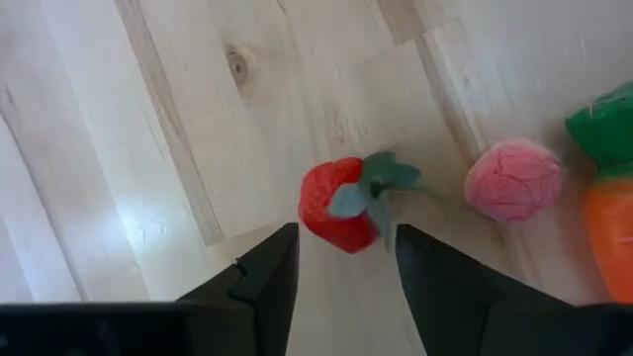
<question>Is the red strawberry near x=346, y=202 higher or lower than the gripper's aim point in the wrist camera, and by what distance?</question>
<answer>Nudge it 1.1 centimeters up.</answer>
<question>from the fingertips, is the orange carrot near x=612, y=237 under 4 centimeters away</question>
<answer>no</answer>
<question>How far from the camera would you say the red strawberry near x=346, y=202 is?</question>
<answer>Roughly 11.0 centimeters from the viewpoint.</answer>
